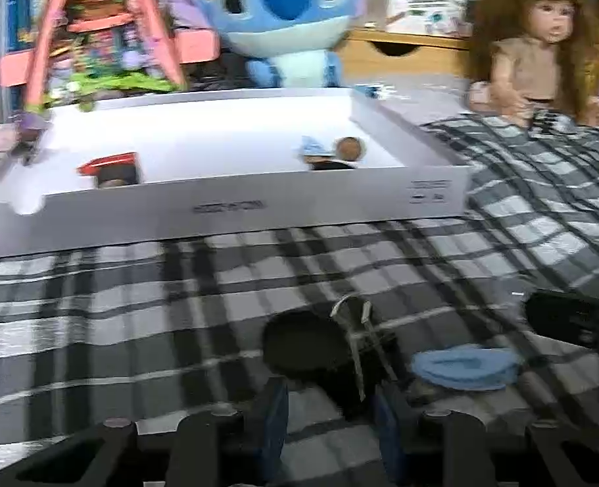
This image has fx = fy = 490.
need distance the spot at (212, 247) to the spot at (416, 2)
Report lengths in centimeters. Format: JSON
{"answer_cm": 49.5}
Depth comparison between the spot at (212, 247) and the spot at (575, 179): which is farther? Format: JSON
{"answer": "spot at (575, 179)"}
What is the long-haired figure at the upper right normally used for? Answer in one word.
Play
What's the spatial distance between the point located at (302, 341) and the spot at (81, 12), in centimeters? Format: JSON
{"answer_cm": 39.7}
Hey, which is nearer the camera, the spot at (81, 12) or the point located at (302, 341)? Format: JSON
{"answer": "point located at (302, 341)"}
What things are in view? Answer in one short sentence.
A shallow white box with small items in it, a dark object with a pale string or band, a light blue object, a blue plush toy, a doll and a checked cloth are in view.
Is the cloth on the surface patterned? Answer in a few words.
Yes, it is patterned.
